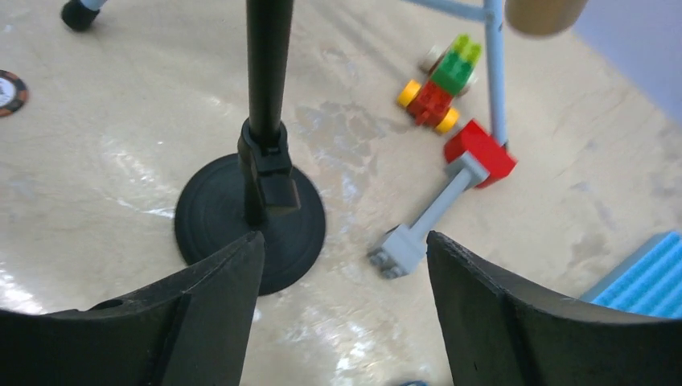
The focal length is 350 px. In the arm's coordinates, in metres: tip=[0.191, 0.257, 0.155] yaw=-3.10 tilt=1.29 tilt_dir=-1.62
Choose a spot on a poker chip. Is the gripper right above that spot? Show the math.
Poker chip: at (20, 94)
Where the gripper would land: (291, 309)
Error right in the image ≈ -0.214 m
Error up in the image ≈ 0.141 m
Image right, in the arm's axes = (cos(yaw), sin(yaw)) = (cos(-3.10), sin(-3.10)) = (-0.999, -0.042)
Image up, in the arm's axes = (-sin(yaw), cos(yaw)) = (0.042, -0.999)
Move = error right * image right + error up * image up = -0.214 * (-0.999, -0.042) + 0.141 * (0.042, -0.999) = (0.220, -0.132) m
New position = tip + move = (0.191, 0.257) + (0.220, -0.132) = (0.411, 0.125) m
Distance to move = sqrt(0.220^2 + (-0.132)^2) = 0.257 m
Lined up (within 0.02 m)? 0.257 >= 0.02, so no
